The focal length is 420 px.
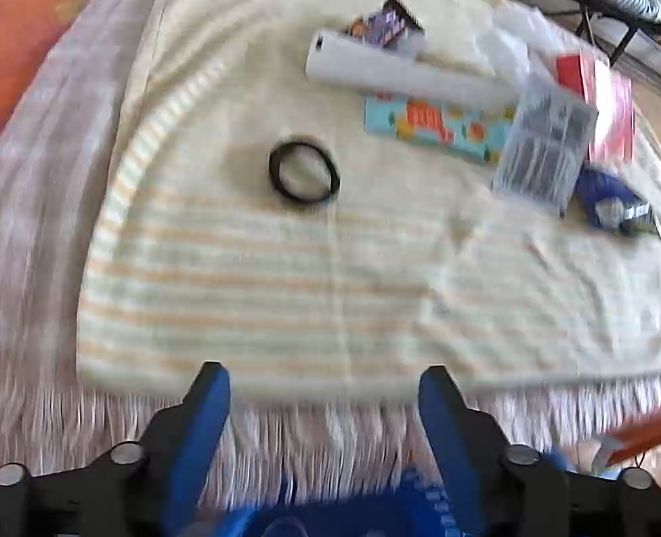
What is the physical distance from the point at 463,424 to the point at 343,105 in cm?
20.4

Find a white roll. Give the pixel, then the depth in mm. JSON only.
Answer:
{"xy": [402, 74], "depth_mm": 248}

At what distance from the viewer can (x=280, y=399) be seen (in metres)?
0.152

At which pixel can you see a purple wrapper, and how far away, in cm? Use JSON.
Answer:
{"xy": [385, 27], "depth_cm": 27.3}

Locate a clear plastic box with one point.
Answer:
[548,149]

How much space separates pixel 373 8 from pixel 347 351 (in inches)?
12.25

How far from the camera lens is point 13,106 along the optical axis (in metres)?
0.199

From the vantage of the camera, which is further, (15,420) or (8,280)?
(8,280)

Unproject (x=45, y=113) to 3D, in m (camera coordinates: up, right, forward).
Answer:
(0.091, -0.166, 0.190)

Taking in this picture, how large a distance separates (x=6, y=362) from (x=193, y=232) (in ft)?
0.333

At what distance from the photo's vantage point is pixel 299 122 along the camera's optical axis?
0.733 feet

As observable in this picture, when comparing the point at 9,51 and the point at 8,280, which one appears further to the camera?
the point at 9,51

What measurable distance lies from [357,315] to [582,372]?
12.9 cm

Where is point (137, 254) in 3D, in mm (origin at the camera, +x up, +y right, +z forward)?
(6, -81, 162)

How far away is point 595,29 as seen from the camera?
154.1 cm

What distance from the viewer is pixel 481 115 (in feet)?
0.833

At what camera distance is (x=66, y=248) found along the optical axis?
0.154 m

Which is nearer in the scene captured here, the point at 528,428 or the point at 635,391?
the point at 528,428

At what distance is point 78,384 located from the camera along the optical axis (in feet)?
0.438

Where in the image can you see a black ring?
(304, 173)

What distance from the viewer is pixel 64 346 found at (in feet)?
0.454
